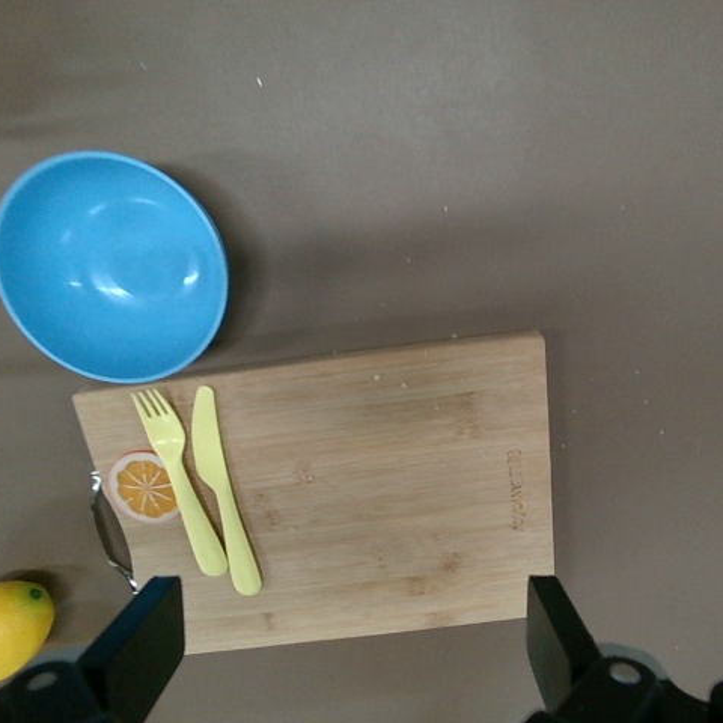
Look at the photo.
Left or right of the gripper: the orange at (139, 485)? Answer in JSON.
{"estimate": "left"}
how far r the fingers from the rectangular wooden cutting board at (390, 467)
Report lengths in centimetres. Answer in JSON.
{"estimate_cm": 26.4}
Tell me how much farther the gripper must advance to line up with the orange at (139, 485). Report lengths in centimetres. Answer in JSON.
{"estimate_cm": 25.7}
